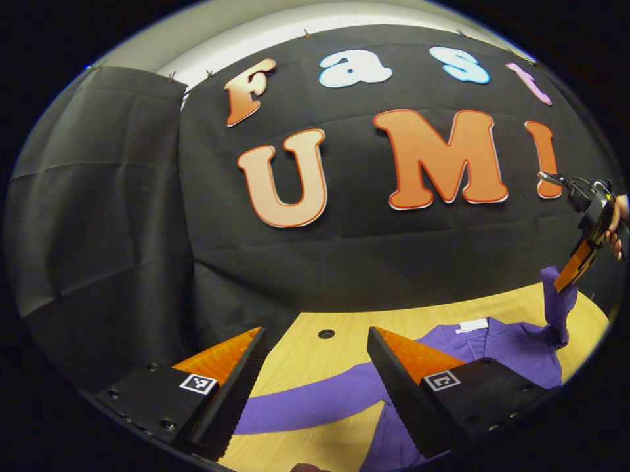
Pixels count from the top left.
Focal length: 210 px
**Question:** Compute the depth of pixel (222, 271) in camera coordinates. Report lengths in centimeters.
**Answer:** 85.0 centimeters.

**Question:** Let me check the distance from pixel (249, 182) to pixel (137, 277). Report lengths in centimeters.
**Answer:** Around 57.7 centimeters.

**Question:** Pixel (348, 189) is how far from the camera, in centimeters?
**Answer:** Approximately 61.3 centimeters.

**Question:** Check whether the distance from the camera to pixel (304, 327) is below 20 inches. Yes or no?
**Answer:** No.

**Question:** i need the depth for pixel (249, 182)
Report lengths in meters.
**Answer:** Roughly 0.709 meters.

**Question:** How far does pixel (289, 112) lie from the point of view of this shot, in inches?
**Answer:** Roughly 23.4 inches from the viewpoint.

